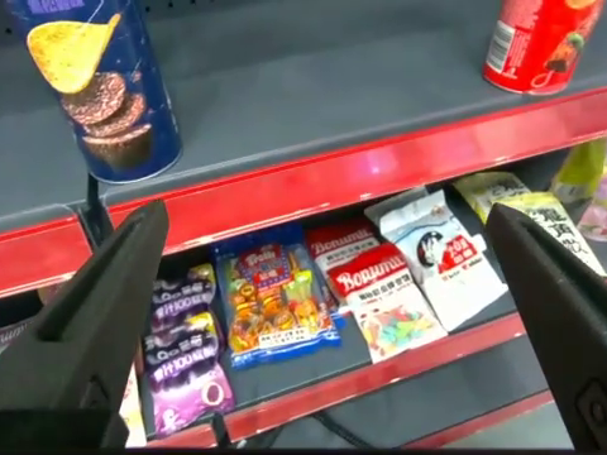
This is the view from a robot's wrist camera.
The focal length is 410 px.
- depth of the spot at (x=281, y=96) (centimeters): 33.6
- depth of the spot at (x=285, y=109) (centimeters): 32.2
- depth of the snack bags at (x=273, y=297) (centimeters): 64.2
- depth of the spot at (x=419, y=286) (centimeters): 67.1
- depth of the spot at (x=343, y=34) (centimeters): 41.5
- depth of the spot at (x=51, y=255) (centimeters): 26.2
